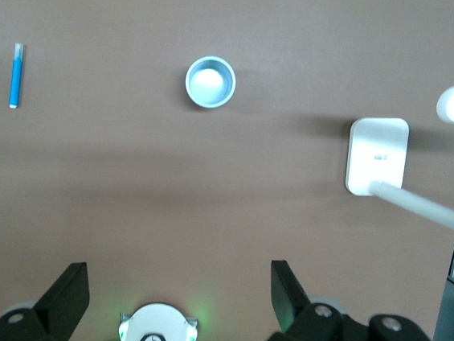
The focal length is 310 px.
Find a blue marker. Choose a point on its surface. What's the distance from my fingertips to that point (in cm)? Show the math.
Where the fingertips would meet: at (179, 266), depth ≈ 16.4 cm
Blue marker: at (18, 47), depth ≈ 63.5 cm
Forward = object depth − fingertip depth = 63.5 − 16.4 = 47.1 cm
Right of the fingertips ≈ -36.3 cm
Down from the fingertips ≈ -27.7 cm
Straight-line distance = √(forward² + right² + down²) = √(47.1² + (-36.3)² + (-27.7)²) = 65.6 cm
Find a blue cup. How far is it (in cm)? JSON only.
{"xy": [210, 76], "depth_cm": 63.3}
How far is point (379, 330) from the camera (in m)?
0.093
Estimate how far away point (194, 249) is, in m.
0.712
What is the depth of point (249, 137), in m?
0.667
